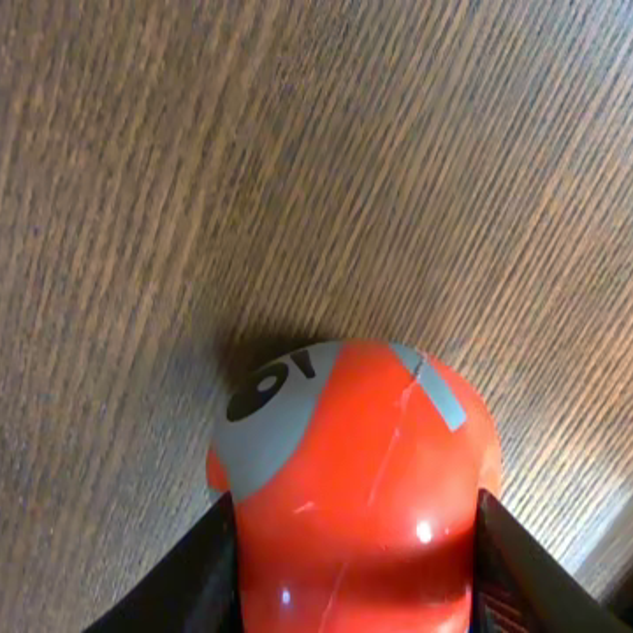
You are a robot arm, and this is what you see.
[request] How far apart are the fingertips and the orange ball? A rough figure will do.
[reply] 2 cm.
